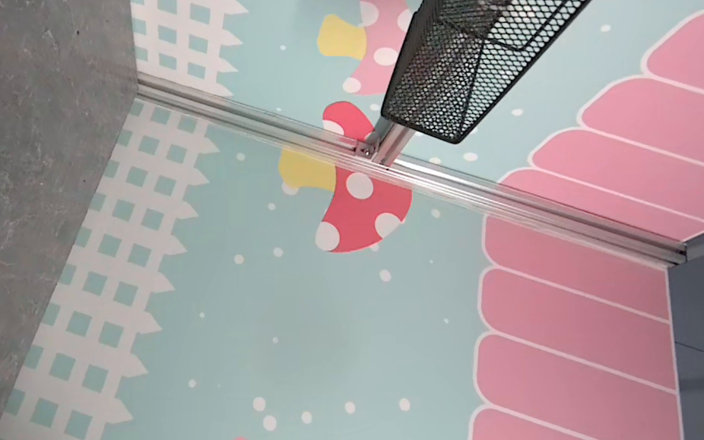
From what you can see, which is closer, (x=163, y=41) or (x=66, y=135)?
(x=66, y=135)

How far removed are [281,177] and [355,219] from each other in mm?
139

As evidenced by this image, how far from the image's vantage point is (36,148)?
457 millimetres

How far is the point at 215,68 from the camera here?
0.792 metres

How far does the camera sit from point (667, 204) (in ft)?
3.118

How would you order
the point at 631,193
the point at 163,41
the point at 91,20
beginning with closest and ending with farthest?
the point at 91,20 < the point at 163,41 < the point at 631,193

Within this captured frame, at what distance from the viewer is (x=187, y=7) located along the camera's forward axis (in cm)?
68.5

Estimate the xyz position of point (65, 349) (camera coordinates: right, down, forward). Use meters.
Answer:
(-0.407, 0.177, 0.656)

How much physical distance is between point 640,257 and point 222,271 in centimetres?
70.2

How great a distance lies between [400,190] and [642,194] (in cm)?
35.0

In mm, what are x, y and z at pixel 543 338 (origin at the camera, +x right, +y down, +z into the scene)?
(275, 170, 905)

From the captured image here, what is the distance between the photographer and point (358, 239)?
0.870 metres

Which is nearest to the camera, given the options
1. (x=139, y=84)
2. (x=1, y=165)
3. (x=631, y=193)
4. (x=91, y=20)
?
(x=1, y=165)

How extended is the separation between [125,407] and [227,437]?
0.482 ft

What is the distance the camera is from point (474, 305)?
89.0 centimetres

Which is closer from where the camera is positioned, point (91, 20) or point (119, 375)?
point (91, 20)

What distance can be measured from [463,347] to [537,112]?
33.8 centimetres

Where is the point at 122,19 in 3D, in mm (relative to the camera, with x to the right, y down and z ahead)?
(-298, -247, 607)

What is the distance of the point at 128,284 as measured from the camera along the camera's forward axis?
719 millimetres

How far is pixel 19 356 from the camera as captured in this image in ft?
1.862

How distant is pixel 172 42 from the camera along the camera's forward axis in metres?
0.751

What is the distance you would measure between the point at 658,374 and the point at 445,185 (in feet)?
1.325
